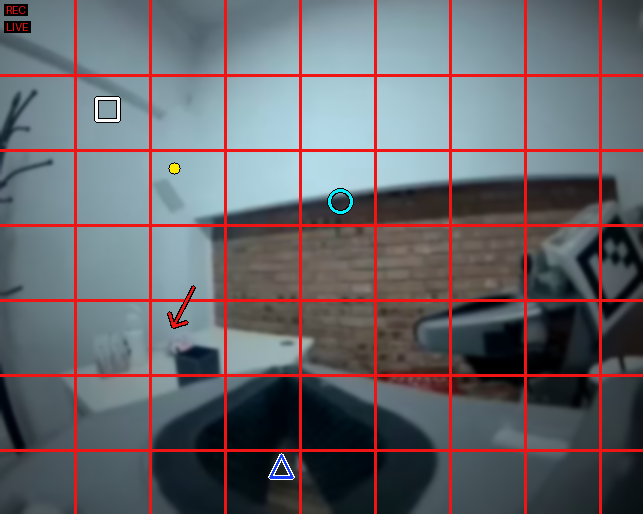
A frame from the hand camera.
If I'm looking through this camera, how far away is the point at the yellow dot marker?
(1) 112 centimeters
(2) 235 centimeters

1

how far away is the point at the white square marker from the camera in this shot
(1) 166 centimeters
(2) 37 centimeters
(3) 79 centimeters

3

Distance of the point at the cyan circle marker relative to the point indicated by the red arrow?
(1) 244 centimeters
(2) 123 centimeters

2

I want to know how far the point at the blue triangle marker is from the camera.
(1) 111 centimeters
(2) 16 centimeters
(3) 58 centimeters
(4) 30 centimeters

1

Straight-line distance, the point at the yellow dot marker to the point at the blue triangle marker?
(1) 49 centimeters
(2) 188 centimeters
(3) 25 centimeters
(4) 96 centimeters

2

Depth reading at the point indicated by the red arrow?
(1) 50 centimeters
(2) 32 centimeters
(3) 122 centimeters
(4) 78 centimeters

3

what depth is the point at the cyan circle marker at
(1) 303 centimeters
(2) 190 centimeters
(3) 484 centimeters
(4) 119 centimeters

4

